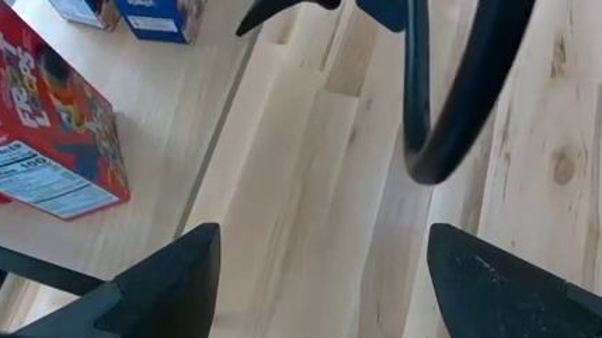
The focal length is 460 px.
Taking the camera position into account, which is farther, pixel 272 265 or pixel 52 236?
pixel 272 265

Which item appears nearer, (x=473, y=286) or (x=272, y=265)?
(x=473, y=286)

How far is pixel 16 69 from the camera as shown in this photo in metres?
0.198

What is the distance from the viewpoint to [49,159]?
20.6cm

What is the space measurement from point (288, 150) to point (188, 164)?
0.171 m

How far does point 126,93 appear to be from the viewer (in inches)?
12.17

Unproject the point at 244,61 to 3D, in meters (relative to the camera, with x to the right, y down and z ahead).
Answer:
(-0.039, -0.076, 0.317)

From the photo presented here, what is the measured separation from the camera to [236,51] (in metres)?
0.316

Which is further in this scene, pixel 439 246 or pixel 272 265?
pixel 272 265

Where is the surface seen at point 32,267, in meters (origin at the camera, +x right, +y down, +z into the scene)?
(-0.141, 0.052, 0.234)

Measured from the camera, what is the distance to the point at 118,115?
30.4 centimetres

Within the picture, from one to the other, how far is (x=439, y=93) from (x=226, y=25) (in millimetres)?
236

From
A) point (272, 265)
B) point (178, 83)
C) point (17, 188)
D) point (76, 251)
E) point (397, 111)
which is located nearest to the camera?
point (17, 188)

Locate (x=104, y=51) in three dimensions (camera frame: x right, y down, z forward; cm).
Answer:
(-14.2, -8.5, 32.3)

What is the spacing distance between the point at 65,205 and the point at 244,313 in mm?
195

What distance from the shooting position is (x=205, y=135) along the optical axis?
0.967 ft

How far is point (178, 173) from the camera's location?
0.938ft

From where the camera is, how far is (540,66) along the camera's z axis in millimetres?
462

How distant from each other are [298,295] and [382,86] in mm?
223

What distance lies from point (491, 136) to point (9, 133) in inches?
15.65

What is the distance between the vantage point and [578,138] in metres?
0.432

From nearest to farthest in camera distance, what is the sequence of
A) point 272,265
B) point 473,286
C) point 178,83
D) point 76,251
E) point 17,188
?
point 473,286 < point 17,188 < point 76,251 < point 178,83 < point 272,265

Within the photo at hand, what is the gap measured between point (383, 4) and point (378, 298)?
0.856ft
